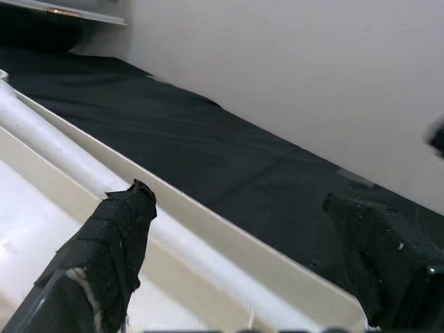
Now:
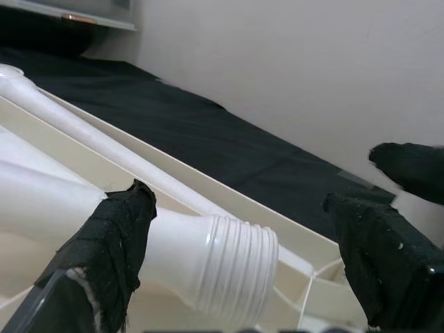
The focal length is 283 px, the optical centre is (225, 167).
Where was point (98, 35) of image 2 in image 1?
[87, 31]
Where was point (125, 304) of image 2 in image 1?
on the gripper
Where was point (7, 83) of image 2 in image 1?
out of view
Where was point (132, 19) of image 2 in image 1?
[121, 13]
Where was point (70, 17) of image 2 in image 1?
[55, 11]
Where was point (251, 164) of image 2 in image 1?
[248, 166]
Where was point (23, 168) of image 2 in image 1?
out of view
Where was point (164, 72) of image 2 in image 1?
[155, 68]
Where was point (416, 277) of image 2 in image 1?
on the gripper
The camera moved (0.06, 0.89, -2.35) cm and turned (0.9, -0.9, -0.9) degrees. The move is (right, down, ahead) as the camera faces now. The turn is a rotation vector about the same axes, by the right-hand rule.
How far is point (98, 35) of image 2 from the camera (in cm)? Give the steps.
In image 1: (87, 31)
Lens distortion: small
Corrected for the turn = (87, 31) rotated by (-0.9, 0.9, 0.9) degrees = (96, 35)
Parallax in x = 96 - 98 = -2 px, too small to triangulate
Depth ~ 79.1 cm
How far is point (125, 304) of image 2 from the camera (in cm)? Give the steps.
In image 1: it moves with the camera, so can't triangulate
Depth ~ 7.7 cm
